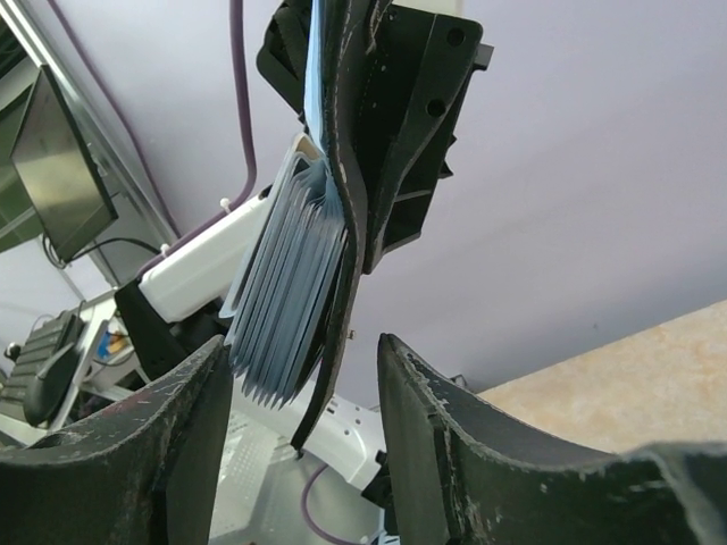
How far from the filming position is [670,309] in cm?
72.5

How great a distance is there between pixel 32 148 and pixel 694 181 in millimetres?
918

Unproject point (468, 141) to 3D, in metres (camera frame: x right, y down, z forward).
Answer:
(0.139, -0.176, 0.676)

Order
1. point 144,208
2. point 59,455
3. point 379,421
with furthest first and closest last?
point 144,208 > point 379,421 > point 59,455

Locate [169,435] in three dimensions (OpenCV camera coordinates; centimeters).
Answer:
(-3.2, 2.7, 7.8)

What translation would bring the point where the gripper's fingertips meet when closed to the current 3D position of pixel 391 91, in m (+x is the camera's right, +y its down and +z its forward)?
(0.029, -0.100, 0.068)

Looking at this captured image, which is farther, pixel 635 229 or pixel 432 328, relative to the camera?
pixel 432 328

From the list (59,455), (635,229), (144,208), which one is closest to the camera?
(59,455)

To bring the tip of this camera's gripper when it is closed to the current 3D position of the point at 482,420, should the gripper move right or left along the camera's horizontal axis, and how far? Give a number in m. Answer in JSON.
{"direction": "right", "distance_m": 0.038}

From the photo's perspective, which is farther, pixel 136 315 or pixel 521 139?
pixel 521 139

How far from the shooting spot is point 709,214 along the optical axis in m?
0.677

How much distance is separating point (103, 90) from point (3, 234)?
3115mm

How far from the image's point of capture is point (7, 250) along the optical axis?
3.316m

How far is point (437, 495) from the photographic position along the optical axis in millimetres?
78

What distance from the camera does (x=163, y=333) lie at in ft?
1.512

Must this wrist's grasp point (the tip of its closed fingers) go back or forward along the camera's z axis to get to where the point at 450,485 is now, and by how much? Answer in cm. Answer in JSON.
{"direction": "back", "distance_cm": 7.6}

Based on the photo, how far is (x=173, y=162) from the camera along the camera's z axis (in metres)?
0.730

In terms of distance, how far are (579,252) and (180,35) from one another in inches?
25.03

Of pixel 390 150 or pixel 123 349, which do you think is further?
pixel 123 349

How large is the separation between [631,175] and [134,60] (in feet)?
2.303

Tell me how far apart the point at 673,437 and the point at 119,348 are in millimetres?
660

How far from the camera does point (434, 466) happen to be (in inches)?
3.16

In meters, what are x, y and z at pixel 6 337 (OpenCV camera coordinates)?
(-2.476, 0.453, 3.164)

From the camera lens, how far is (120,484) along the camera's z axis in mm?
58

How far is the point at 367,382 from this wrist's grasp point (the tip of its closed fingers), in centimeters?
70.5

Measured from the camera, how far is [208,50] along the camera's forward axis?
2.186ft

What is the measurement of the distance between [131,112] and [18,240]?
3.416 m
